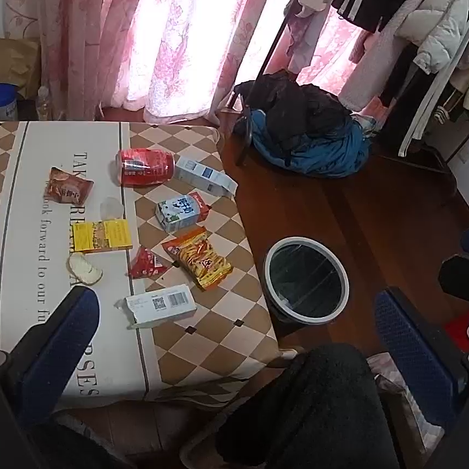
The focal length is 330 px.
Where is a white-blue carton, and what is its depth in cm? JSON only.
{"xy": [205, 175], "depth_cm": 66.3}
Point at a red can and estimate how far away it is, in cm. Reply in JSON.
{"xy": [146, 165], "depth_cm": 60.4}
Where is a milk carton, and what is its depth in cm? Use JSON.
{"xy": [182, 212], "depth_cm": 58.9}
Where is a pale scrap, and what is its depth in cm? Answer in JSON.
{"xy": [85, 269], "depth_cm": 48.5}
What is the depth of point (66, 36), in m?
0.945
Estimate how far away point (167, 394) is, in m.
0.468
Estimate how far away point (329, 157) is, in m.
1.369
